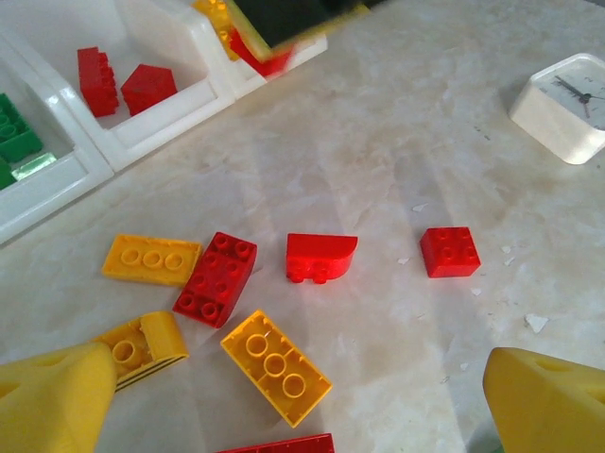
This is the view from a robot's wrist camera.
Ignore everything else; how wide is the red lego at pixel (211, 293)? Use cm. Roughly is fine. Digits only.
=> 3
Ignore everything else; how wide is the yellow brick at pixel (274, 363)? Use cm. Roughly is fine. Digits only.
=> 3
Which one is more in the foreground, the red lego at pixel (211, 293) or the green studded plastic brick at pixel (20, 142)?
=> red lego
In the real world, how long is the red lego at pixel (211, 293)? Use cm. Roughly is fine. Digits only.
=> 6
